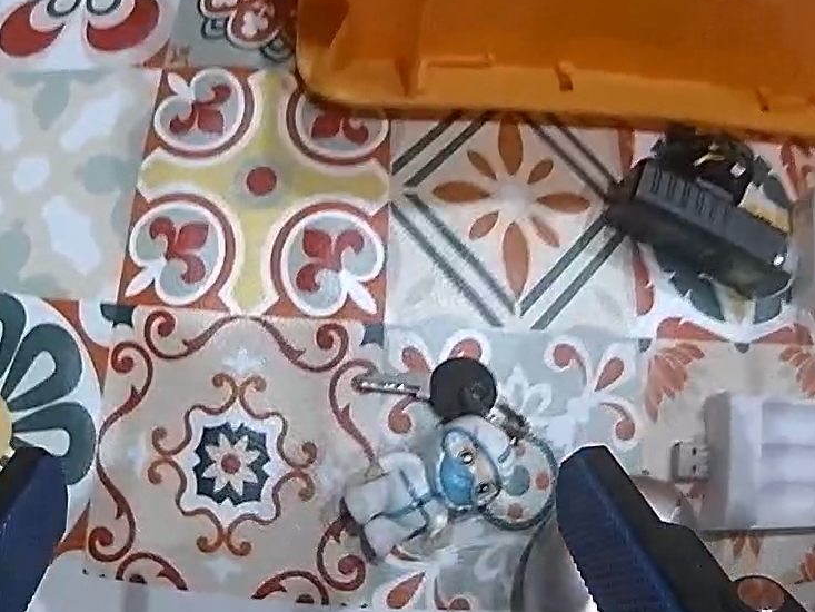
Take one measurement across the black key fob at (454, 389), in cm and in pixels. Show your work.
Real span: about 2.2 cm
Endpoints: (429, 393), (496, 383)
Apparent span = sqrt((496 - 429)^2 + (393 - 383)^2) = 68 px
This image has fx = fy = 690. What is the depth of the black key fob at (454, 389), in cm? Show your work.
Depth = focal length * real span / apparent span = 690 * 2.2 / 68 = 22.3 cm
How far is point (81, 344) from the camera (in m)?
0.228
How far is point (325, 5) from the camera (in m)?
0.243
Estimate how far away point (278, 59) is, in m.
0.267
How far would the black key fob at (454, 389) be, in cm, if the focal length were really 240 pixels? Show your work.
Depth = focal length * real span / apparent span = 240 * 2.2 / 68 = 7.8 cm
